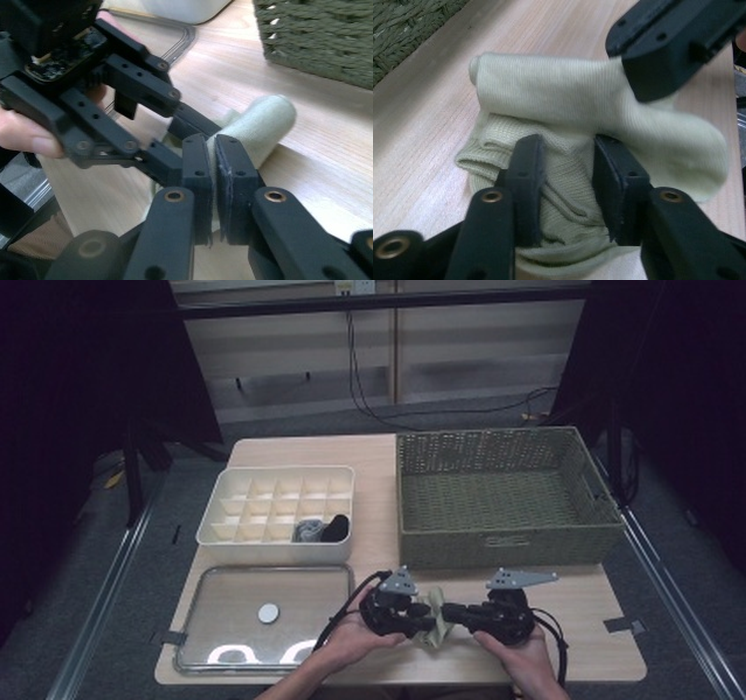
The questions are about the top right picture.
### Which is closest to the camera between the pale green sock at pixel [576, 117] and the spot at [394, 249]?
The spot at [394, 249] is the nearer one.

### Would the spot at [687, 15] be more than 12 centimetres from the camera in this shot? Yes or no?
No

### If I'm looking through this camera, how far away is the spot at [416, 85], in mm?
Close to 126 millimetres.

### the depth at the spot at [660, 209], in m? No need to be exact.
The spot at [660, 209] sits about 0.06 metres away.

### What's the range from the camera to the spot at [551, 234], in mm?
It's roughly 88 millimetres from the lens.

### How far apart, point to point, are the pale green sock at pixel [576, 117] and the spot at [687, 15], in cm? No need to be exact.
The distance is about 4 centimetres.

